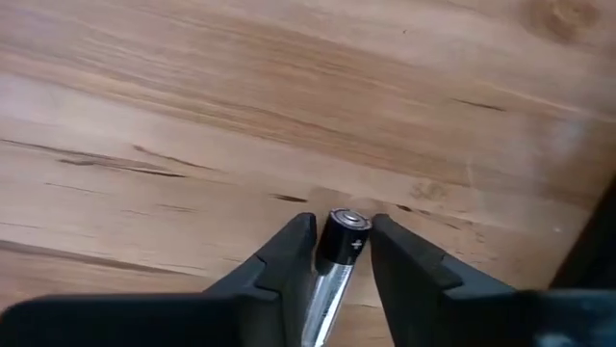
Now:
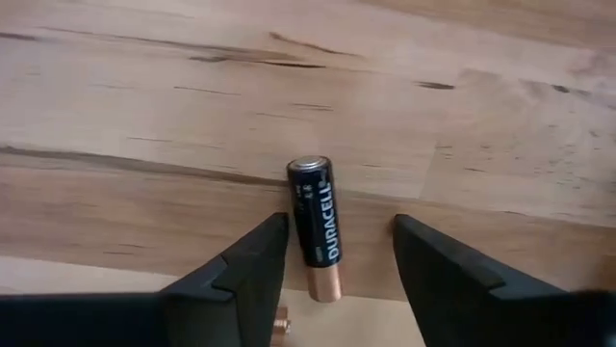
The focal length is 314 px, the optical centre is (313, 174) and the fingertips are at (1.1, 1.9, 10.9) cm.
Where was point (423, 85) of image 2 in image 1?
[278, 197]
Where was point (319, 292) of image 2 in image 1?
out of view
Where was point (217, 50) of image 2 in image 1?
[83, 156]
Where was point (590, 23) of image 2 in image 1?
[424, 158]
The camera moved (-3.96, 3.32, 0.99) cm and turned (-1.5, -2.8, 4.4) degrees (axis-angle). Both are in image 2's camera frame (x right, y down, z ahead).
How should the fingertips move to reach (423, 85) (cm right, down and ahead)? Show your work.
In image 1: (278, 197)
Lens distortion: small
With the camera's turn undone = (278, 197) rotated by (1.5, 2.8, -4.4) degrees = (295, 191)
Parallax in x = 295 - 423 = -128 px
Pixels from centre = 295 - 313 = -18 px
Depth = (focal length × move right - pixels from centre × move ahead) / parallax = (314 × (-3.96) - (-18) × 0.99) / (-128) = (-1243.44 - (-17.82)) / (-128) = -1225.62 / (-128) = 9.6 cm
Right of the camera = (x - centre x) × depth / focal length = (423 - 313) × 9.6 / 314 = 3.4 cm
Down from the camera = (y - centre y) × depth / focal length = (85 - 174) × 9.6 / 314 = -2.7 cm
From the fingertips = (right, down, depth) - fingertips = (3.4, -2.7, 9.6) - (1.1, 1.9, 10.9) = (2.3, -4.6, -1.3) cm
Would the fingertips close on that exact spot? no
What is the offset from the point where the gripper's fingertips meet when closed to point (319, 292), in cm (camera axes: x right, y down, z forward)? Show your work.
In image 1: out of view, so can't triangulate
Depth ≈ 10.7 cm
Right of the camera = (x - centre x) × depth / focal length = (319 - 313) × 10.7 / 314 = 0.2 cm
Down from the camera = (y - centre y) × depth / focal length = (292 - 174) × 10.7 / 314 = 4.0 cm
From the fingertips = (right, down, depth) - fingertips = (0.2, 4.0, 10.7) - (1.1, 1.9, 10.9) = (-0.9, 2.1, -0.2) cm
Would the fingertips close on that exact spot? no
